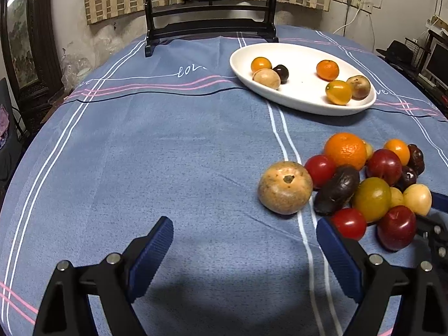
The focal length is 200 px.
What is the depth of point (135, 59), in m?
0.377
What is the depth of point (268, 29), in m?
0.477
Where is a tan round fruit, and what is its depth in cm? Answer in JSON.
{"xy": [284, 190], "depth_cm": 14.6}
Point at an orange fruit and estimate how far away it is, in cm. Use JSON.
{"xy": [345, 148], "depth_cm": 17.1}
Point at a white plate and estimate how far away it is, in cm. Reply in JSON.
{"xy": [302, 92], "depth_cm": 28.8}
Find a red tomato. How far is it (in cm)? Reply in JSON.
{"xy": [349, 221], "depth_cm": 13.1}
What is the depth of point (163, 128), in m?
0.222
